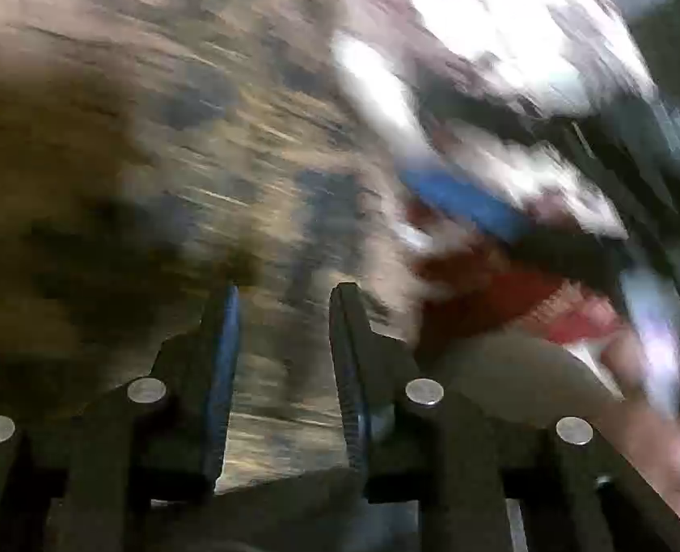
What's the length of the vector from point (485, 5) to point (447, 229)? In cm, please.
24.6 cm
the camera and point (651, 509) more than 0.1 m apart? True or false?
False
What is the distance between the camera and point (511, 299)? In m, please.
0.326 m
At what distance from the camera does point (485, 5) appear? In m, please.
0.387 m
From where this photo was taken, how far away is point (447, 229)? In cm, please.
28.5 cm
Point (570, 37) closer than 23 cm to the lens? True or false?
False
